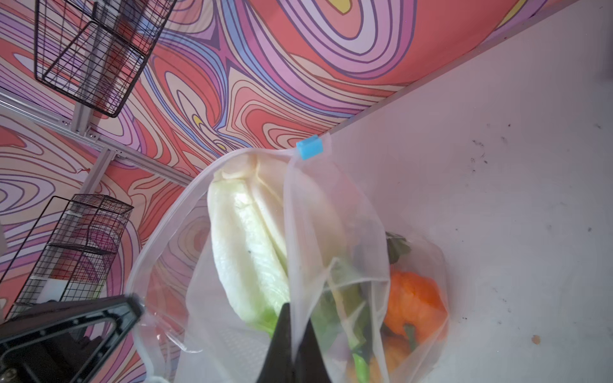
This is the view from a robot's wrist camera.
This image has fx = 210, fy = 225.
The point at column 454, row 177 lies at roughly 315 mm from the camera.
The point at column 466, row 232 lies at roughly 281 mm from the camera.
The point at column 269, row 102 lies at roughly 534 mm from the camera.
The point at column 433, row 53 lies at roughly 401 mm from the camera.
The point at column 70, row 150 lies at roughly 637 mm from the camera.
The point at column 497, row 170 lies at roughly 283 mm from the camera.
